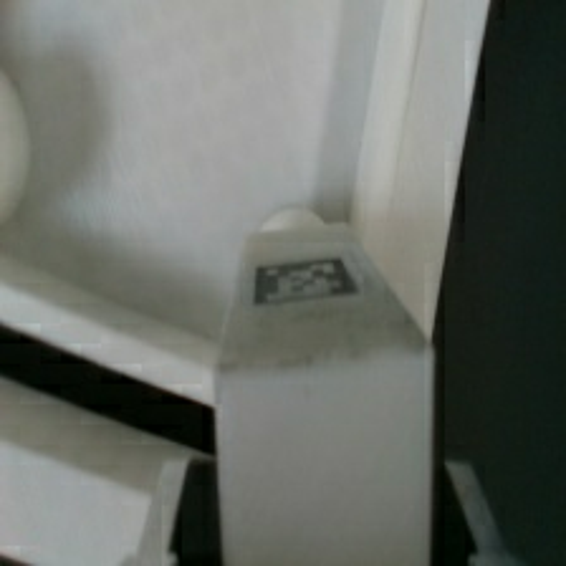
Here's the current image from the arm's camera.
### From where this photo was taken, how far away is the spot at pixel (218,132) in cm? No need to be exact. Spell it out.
fifteen centimetres

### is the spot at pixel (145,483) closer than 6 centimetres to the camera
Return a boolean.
false

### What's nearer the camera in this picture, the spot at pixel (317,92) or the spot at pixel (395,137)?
the spot at pixel (395,137)

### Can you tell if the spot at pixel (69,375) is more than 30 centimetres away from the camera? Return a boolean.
false

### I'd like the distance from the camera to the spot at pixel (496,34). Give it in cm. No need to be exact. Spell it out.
sixteen centimetres

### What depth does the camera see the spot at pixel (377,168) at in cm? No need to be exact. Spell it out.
thirteen centimetres

